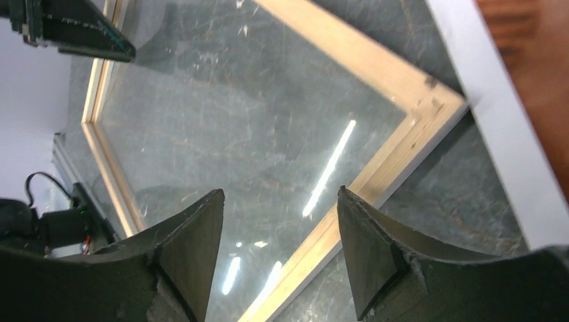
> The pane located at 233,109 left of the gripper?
Yes
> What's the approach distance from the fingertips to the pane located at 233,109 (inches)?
4.4 inches
